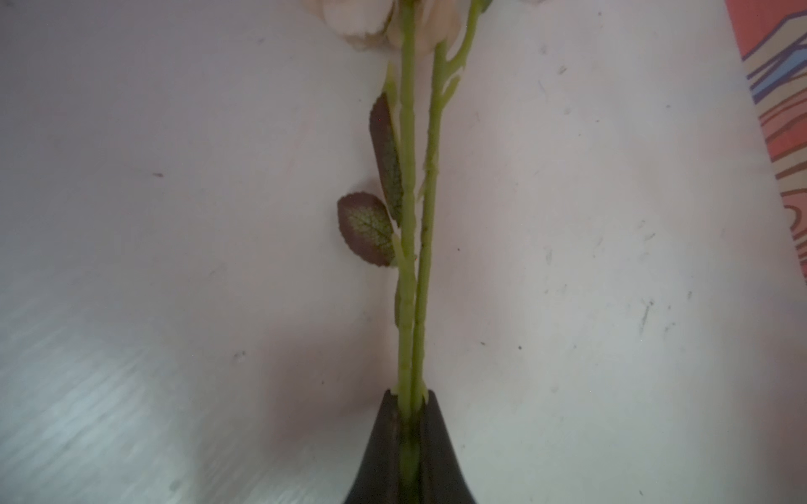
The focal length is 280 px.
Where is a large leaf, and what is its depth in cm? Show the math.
Pixel: (365, 226)
Edges: (340, 231), (392, 227)
Apparent size = √((392 − 340)² + (231 − 227)²) = 52 px
Physical size ≈ 1.6 cm
Depth = focal length × physical size / apparent size = 280 × 1.6 / 52 = 8.6 cm
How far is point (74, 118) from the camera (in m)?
0.07
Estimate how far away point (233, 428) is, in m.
0.08
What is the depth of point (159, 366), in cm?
7.5
